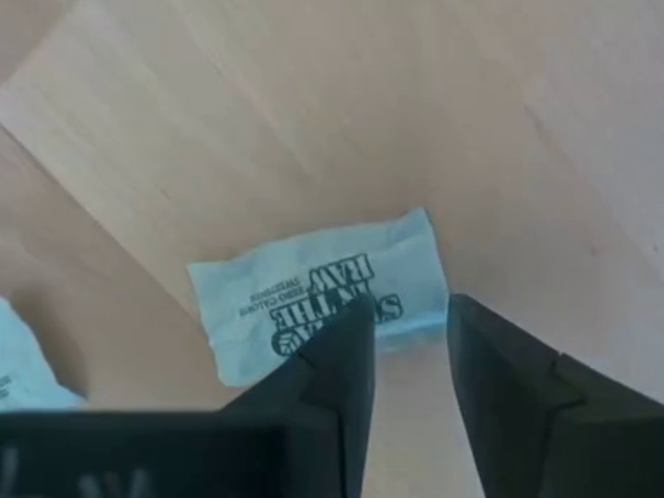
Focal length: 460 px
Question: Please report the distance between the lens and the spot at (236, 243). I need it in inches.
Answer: Estimated at 4.4 inches.

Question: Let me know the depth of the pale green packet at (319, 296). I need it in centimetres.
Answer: 10.9 centimetres or so.

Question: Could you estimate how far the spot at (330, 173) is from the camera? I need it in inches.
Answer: Somewhere near 4.2 inches.

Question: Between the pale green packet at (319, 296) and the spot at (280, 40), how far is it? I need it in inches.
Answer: About 2.3 inches apart.

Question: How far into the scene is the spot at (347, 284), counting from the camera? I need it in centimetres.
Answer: It's 10.8 centimetres away.

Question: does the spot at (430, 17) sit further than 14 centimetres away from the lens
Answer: nope

